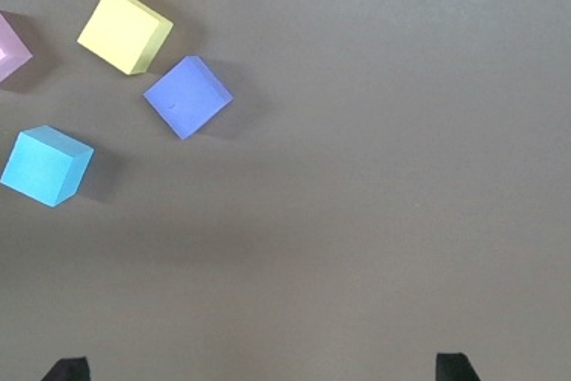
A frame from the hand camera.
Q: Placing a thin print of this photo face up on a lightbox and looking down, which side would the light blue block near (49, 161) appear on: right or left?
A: Left.
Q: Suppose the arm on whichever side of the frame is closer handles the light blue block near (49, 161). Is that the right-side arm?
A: No.
